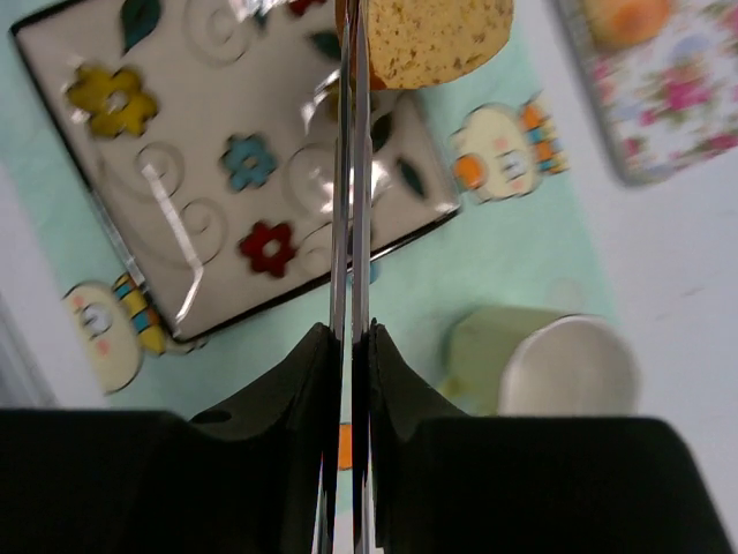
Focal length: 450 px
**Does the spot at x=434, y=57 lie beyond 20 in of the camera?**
no

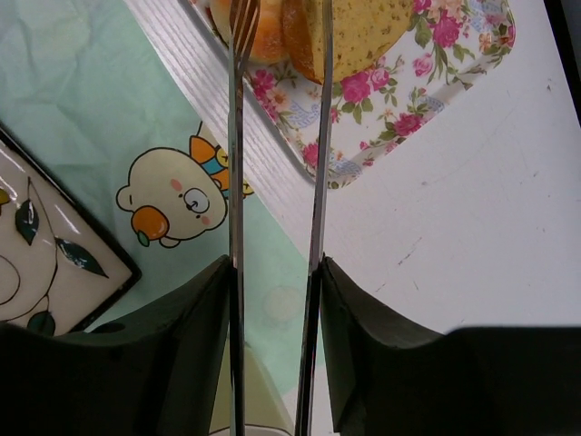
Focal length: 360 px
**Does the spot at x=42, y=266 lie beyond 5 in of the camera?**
yes

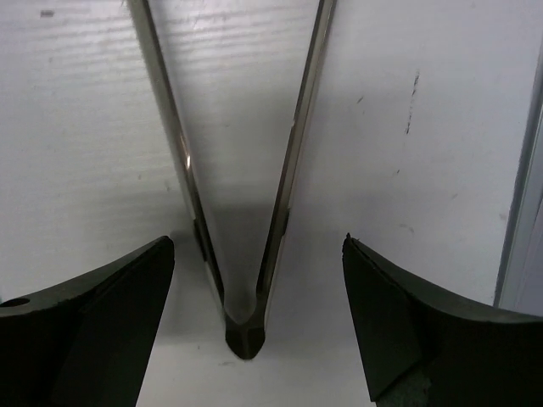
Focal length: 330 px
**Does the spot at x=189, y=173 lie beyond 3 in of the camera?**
yes

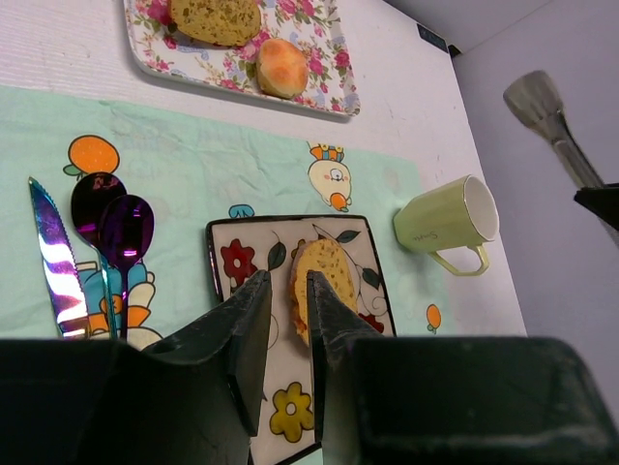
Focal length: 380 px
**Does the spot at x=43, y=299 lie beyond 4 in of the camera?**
yes

